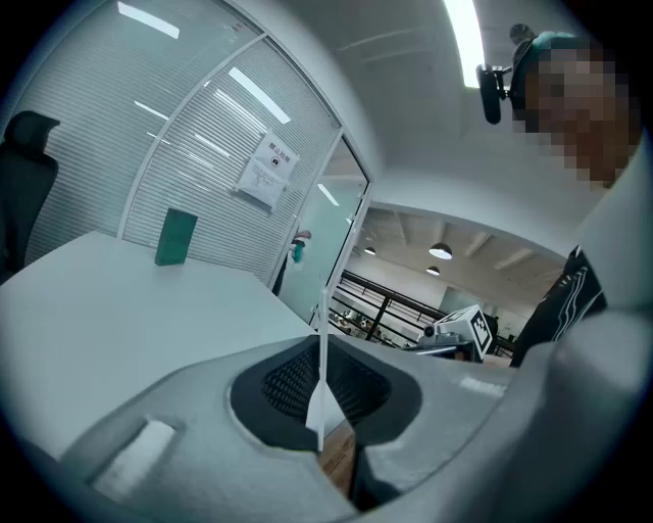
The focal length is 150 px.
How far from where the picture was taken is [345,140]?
146.9 centimetres

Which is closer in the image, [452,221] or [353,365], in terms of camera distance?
[353,365]

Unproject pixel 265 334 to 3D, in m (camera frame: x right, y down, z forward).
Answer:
(-0.199, 0.252, 0.471)

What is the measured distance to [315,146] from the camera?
1.19 meters

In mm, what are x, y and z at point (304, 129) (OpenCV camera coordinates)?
(-170, -1087, 1050)

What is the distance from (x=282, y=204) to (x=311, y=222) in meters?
0.46

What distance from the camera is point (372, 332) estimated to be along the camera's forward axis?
71.86 inches

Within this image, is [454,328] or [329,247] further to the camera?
[329,247]

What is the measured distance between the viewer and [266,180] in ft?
3.23

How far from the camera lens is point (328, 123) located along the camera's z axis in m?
1.19

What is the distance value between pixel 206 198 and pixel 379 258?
5.97 metres

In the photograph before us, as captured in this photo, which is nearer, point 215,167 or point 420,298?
point 215,167

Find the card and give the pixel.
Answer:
(322, 347)

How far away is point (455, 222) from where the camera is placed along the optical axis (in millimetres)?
1594

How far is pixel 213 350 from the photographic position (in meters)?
0.30

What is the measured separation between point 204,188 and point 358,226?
183.8 centimetres

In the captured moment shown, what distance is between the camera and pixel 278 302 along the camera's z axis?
0.77 meters

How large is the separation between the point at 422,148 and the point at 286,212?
7.945ft
